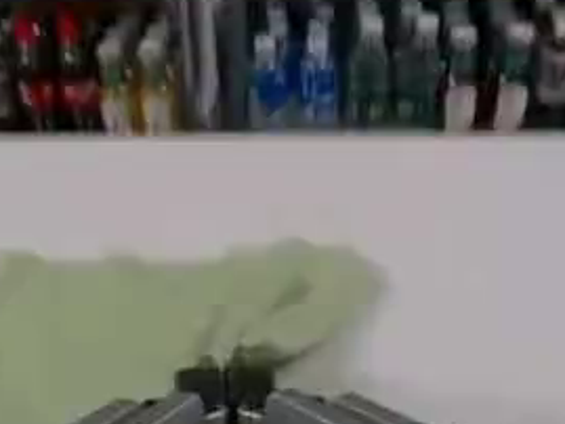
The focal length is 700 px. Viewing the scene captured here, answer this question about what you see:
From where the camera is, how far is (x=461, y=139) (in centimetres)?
38.1

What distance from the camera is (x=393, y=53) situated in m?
1.11

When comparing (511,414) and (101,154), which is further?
(101,154)

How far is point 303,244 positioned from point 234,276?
3.6 cm

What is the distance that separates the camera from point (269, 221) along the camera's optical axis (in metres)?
0.32

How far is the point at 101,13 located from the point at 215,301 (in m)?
1.05

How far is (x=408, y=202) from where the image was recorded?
33.2 centimetres

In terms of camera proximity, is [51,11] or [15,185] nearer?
[15,185]

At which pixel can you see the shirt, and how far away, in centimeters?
(139,328), 26.5 centimeters

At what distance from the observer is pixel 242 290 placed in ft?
0.93

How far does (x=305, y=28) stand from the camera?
1.18 m

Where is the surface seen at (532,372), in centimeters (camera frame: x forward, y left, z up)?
(24.5, -8.4, -5.5)

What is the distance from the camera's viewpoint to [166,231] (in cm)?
31.6

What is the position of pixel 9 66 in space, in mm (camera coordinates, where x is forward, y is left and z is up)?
(1141, 463, 247)

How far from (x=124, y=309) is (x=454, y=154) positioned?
19.0 cm

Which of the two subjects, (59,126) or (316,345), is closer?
(316,345)

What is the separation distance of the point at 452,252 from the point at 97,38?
986 mm

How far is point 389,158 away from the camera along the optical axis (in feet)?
1.20
